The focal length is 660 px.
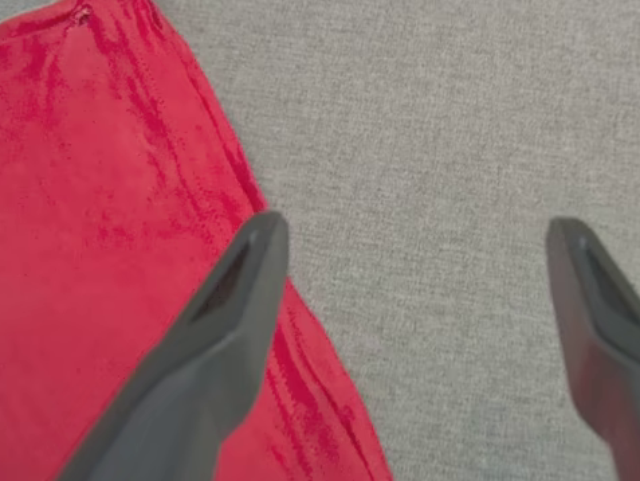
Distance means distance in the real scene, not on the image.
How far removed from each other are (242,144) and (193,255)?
1.77 inches

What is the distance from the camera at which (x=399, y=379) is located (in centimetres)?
21.2

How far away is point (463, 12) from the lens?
0.256 meters

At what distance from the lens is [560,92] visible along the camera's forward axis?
9.37 inches

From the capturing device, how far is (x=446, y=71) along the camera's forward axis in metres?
0.246

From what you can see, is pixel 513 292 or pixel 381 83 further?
pixel 381 83

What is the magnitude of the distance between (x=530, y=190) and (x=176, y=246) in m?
0.124

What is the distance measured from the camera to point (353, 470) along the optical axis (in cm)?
20.4

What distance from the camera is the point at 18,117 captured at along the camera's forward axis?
0.850 ft

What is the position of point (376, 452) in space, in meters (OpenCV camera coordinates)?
(0.017, 0.063, 0.205)

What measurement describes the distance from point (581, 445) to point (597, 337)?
0.135m

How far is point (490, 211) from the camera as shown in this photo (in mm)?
225

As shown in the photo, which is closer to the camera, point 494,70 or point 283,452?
point 283,452

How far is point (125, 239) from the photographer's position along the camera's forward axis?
236 millimetres

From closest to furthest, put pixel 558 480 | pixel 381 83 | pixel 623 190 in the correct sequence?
pixel 558 480
pixel 623 190
pixel 381 83

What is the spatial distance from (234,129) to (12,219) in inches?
3.28

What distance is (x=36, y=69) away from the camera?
266 millimetres

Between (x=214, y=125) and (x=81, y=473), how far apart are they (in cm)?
18.9

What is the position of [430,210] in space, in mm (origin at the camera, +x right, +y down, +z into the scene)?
(38, -10, 228)

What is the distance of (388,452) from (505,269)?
69 millimetres

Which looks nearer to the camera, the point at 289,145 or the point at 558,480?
the point at 558,480

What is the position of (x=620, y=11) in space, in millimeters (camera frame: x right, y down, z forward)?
(121, -92, 249)

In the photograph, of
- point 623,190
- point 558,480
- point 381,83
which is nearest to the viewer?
point 558,480
